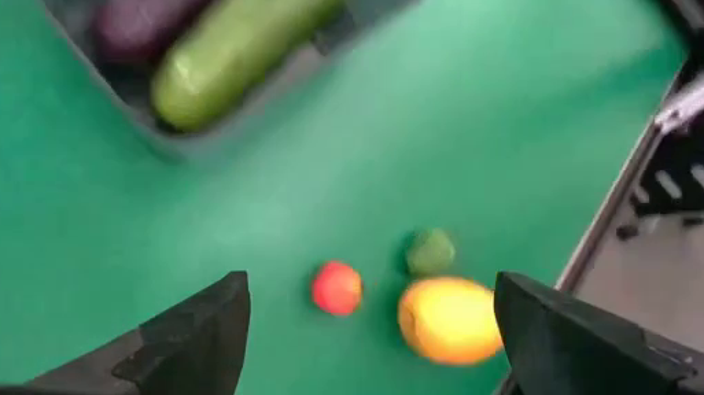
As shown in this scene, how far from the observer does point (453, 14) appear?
380mm

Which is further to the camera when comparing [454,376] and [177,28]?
[454,376]

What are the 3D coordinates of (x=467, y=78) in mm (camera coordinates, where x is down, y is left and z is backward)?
(-98, -95, -376)

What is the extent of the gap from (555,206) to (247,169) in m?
0.271

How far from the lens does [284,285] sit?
29.1 centimetres

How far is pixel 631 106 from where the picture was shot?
0.462 m

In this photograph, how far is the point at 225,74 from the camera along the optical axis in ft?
0.815

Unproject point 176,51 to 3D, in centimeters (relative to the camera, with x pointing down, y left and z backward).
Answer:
(-8.2, 9.8, -24.6)

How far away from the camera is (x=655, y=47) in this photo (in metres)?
0.489

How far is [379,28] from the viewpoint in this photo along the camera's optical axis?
0.294 metres

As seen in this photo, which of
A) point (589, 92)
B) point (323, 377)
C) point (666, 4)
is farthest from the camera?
point (666, 4)

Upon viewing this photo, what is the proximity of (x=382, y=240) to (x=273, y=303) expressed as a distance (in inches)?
3.55

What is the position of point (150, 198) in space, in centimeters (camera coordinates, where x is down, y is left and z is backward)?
(0.0, 12.3, -26.5)

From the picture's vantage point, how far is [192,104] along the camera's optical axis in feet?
0.789

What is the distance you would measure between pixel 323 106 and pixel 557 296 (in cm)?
25.2

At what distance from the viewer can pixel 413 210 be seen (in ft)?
1.108

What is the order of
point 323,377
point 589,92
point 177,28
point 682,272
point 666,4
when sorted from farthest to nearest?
point 682,272, point 666,4, point 589,92, point 323,377, point 177,28

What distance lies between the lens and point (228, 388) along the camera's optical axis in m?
0.090

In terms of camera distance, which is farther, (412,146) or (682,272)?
(682,272)

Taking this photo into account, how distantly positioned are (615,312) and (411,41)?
1.602 meters

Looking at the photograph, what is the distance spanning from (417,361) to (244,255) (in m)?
0.148

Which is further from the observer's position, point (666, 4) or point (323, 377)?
point (666, 4)

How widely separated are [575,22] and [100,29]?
16.38 inches
